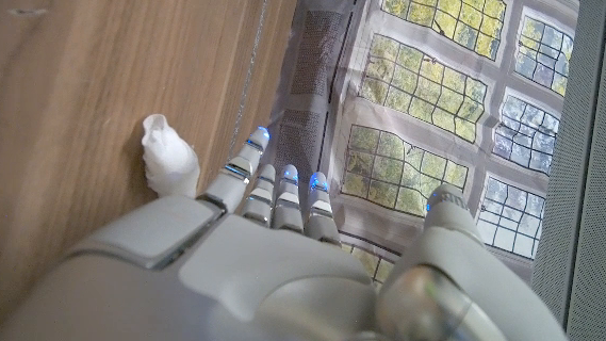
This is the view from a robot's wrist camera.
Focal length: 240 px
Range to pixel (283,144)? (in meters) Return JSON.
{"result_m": 0.616}

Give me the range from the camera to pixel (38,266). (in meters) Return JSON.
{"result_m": 0.116}

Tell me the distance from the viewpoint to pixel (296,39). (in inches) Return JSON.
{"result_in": 25.1}

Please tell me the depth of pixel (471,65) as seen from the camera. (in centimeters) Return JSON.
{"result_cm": 62.1}

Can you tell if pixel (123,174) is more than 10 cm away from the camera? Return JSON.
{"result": true}

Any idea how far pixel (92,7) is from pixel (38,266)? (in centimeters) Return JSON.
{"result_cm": 11.3}

